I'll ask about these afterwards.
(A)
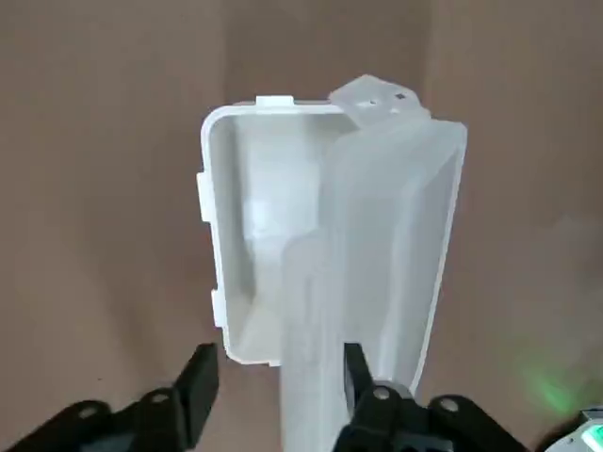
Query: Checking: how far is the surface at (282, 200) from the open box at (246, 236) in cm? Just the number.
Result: 5.2
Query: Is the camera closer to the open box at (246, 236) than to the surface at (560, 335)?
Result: yes
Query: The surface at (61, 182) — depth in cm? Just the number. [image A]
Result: 33.9
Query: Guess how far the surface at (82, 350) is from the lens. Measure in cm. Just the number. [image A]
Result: 42.2
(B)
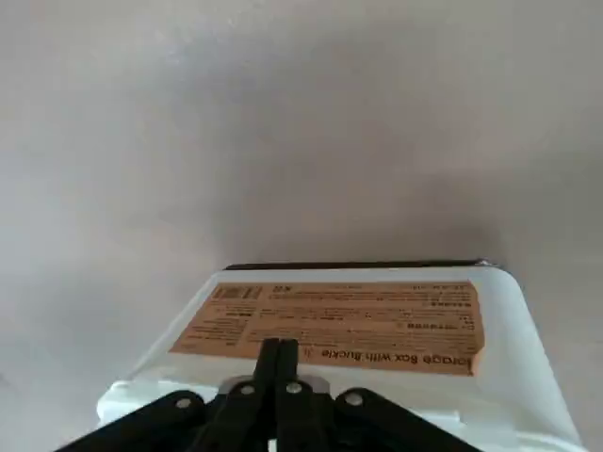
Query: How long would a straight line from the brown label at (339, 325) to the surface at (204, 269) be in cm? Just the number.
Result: 13.3
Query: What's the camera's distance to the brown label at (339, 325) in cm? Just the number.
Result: 18.0
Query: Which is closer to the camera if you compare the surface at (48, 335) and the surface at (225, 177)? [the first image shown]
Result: surface at (225, 177)
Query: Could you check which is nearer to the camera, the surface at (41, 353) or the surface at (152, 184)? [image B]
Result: surface at (152, 184)
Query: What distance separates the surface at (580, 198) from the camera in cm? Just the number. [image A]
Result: 40.7
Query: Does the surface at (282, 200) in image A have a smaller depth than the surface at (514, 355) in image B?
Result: no
